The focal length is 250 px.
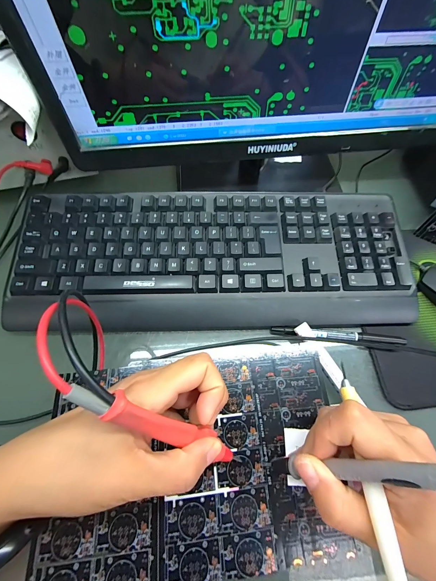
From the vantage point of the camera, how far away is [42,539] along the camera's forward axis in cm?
18.0

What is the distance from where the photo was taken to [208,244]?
0.917 ft

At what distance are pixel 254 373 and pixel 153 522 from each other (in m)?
0.12

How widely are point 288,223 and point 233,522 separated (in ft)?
0.89

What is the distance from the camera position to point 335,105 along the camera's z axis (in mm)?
254

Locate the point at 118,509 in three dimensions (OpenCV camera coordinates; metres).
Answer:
(-0.070, 0.154, 0.188)

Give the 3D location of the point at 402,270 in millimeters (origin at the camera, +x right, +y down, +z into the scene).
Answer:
(204, -24, 271)

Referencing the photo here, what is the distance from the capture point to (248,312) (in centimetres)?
26.9

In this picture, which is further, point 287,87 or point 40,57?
point 287,87

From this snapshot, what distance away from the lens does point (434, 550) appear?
0.425ft

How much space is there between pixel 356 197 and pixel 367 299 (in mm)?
132

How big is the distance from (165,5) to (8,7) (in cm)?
11.1

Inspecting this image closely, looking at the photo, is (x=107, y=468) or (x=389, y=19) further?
(x=389, y=19)

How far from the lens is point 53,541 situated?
181 mm

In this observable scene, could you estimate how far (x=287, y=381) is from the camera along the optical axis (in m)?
0.22

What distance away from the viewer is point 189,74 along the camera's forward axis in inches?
8.77

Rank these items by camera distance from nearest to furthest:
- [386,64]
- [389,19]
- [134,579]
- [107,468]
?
1. [107,468]
2. [134,579]
3. [389,19]
4. [386,64]

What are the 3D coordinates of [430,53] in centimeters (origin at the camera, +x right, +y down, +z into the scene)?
(20.1, -22.5, 22.3)

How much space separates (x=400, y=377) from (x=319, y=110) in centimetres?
29.4

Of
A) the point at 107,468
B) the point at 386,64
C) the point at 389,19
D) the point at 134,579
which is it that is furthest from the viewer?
the point at 386,64

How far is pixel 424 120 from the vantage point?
27.7 cm

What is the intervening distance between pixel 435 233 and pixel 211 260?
29.2 centimetres

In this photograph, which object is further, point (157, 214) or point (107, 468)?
point (157, 214)
